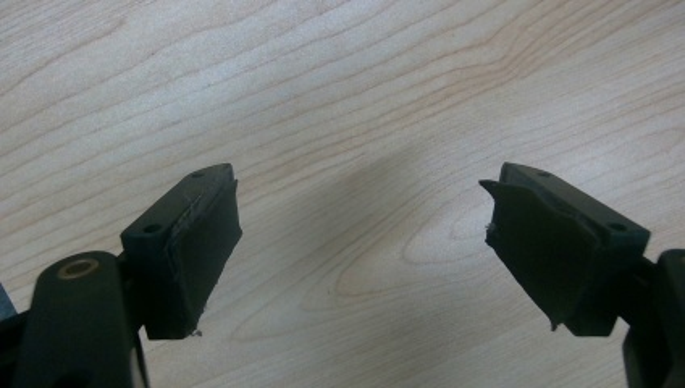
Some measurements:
Estimate depth: the surface at (x=579, y=67). A rough figure will do. Tell me briefly. The camera depth at the surface at (x=579, y=67) is 14 centimeters.
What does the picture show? A robot gripper's two dark fingers are spread apart over a pale wood-grain surface with nothing between them.
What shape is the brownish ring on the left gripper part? Round, roughly oval from this angle
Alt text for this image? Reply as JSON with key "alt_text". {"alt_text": "Two black gripper fingers held open above a bare, light wood-grain surface"}
